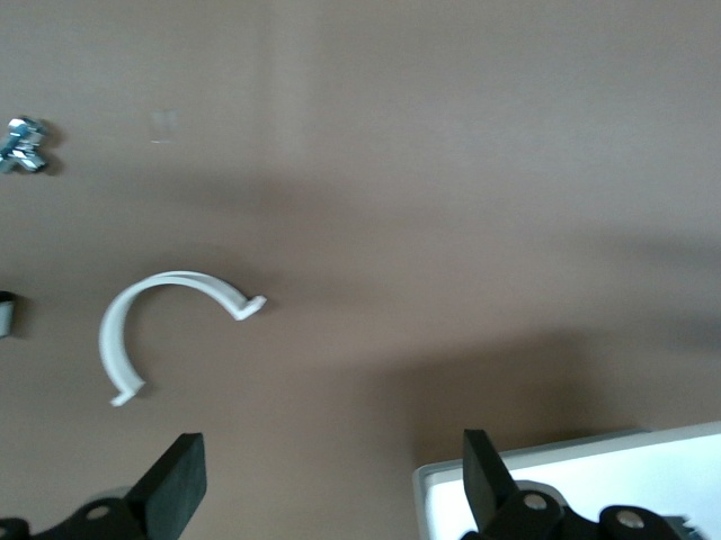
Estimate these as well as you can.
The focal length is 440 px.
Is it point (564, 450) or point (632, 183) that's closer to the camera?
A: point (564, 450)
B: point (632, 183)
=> B: point (632, 183)
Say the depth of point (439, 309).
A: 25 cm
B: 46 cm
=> B: 46 cm
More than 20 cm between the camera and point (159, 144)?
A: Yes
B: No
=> A: Yes
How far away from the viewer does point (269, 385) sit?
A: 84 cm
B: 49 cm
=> B: 49 cm
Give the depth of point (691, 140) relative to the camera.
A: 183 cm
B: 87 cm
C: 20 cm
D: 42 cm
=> D: 42 cm
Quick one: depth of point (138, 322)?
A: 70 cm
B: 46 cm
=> B: 46 cm
